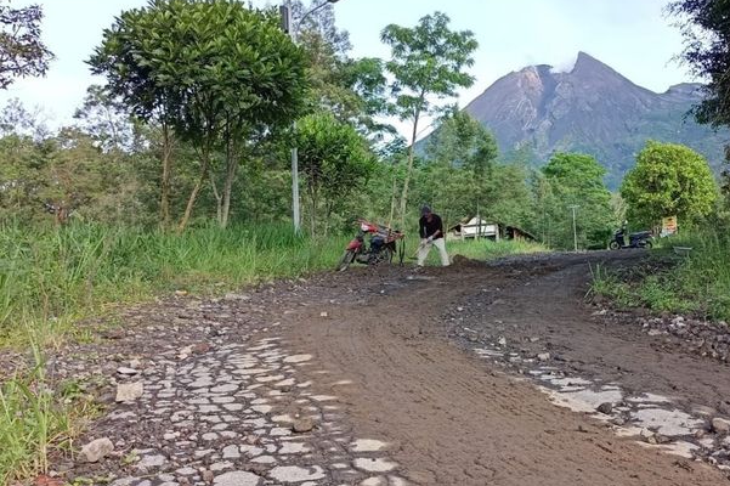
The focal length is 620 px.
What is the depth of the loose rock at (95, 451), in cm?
271.2
